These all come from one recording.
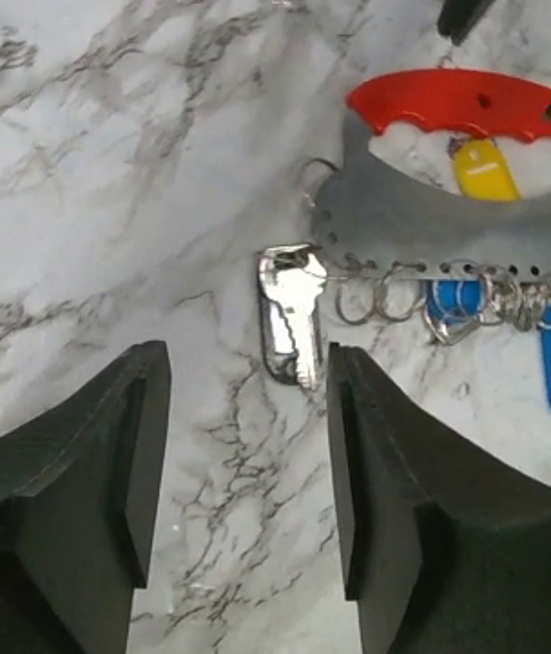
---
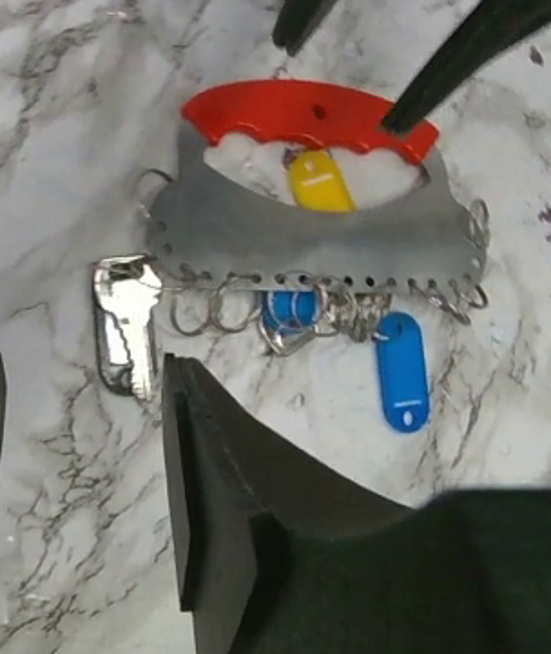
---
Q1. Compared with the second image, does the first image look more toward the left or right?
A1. left

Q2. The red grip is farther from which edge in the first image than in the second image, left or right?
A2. left

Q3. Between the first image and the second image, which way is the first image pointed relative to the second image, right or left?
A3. left

